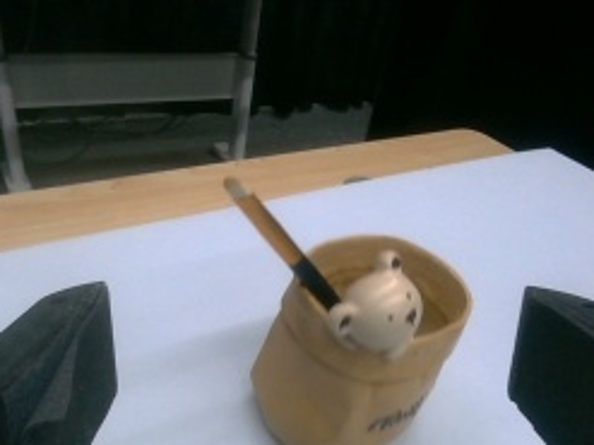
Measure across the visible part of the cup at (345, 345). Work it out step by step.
Real span ≈ 6.9 cm
Edge pixels: (282, 311), (428, 390)
Apparent span = √((428 - 282)² + (390 - 311)²) = 166 px
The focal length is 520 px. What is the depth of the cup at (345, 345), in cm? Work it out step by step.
Distance from the camera = focal length · real span / apparent span = 520 · 6.9 / 166 = 21.6 cm
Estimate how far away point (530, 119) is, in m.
1.32
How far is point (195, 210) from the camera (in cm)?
41.4
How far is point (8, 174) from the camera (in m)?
1.60
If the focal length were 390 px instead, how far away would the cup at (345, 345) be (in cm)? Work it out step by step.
Distance from the camera = focal length · real span / apparent span = 390 · 6.9 / 166 = 16.2 cm
